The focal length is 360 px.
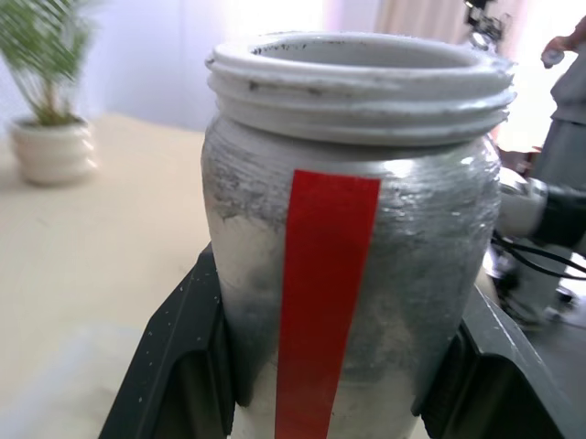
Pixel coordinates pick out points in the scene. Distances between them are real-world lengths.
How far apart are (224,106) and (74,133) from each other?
1.627ft

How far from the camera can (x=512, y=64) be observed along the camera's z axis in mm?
58

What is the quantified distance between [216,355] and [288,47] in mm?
58

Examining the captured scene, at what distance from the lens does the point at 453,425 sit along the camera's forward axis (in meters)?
0.064

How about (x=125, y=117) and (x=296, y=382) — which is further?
(x=125, y=117)

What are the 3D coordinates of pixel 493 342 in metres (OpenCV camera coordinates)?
(0.033, 0.020, 0.059)

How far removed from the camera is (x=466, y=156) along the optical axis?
0.057 metres

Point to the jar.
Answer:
[352, 274]

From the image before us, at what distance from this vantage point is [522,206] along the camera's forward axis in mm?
324

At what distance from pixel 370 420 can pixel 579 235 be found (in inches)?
14.29

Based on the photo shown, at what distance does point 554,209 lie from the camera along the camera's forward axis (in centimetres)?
32.4

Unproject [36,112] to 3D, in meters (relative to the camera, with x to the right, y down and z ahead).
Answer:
(-0.323, -0.136, 0.449)

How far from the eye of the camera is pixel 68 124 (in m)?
0.465

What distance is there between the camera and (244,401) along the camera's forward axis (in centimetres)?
7.0

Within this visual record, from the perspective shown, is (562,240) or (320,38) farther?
(562,240)

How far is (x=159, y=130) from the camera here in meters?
0.759

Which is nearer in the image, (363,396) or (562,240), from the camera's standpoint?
(363,396)

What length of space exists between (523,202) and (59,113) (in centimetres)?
54.0
